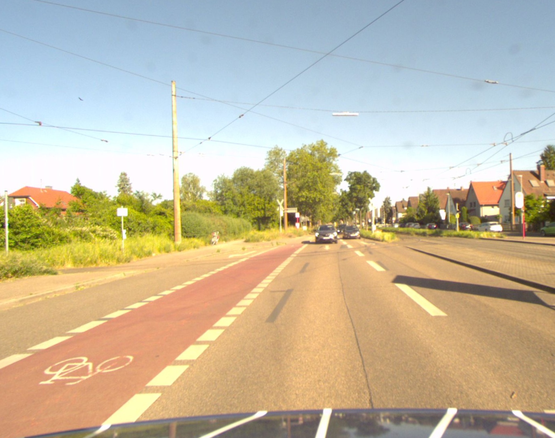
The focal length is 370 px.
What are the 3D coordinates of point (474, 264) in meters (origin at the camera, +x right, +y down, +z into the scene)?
(7.02, 1.59, 12.18)

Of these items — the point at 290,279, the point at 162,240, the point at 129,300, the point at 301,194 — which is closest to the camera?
the point at 129,300

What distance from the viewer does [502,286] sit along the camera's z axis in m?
8.46

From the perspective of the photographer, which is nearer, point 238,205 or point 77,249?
point 77,249

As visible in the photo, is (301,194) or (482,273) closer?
(482,273)

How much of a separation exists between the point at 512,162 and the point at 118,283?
164 ft

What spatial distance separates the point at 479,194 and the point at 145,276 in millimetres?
72619

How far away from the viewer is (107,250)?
56.7 ft

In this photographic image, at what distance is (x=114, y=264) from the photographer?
16938 millimetres

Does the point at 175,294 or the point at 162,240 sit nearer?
the point at 175,294

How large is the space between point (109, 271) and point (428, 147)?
1510 cm

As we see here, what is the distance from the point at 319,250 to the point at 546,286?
1493 centimetres

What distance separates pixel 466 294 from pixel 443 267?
15.6ft

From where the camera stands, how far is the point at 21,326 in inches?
288

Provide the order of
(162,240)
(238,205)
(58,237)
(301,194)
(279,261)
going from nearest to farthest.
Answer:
(279,261), (58,237), (162,240), (238,205), (301,194)

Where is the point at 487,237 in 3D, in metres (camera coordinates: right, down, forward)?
(17.68, 1.49, 28.55)

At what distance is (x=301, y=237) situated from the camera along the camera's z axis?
41.0 meters

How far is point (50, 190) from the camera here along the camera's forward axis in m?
64.8

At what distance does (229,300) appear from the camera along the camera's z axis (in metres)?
8.58

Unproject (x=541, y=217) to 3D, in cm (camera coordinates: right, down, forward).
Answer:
(3365, -20, 4264)

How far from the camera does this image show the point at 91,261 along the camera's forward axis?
16670mm

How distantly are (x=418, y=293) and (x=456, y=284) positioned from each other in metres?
1.57

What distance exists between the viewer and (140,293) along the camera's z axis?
10101 millimetres
